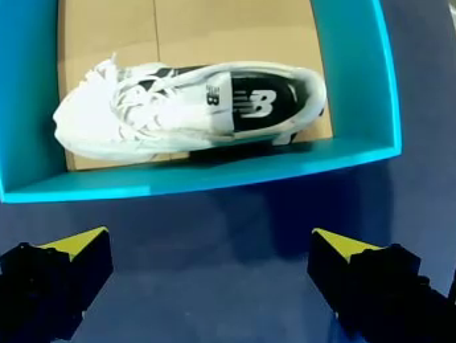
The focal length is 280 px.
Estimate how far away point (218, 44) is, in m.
0.336
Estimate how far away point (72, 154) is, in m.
0.336
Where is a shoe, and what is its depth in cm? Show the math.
Position in the image: (127, 114)
Edge pixels: (188, 152), (190, 68)
Span in pixels = sqrt((190 - 188)^2 + (152 - 68)^2) = 84 px
True span: about 7.3 cm
Depth = focal length * true span / span in pixels = 280 * 7.3 / 84 = 24.3 cm
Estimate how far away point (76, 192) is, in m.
0.202
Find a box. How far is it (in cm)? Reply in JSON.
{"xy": [206, 5], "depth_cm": 33.4}
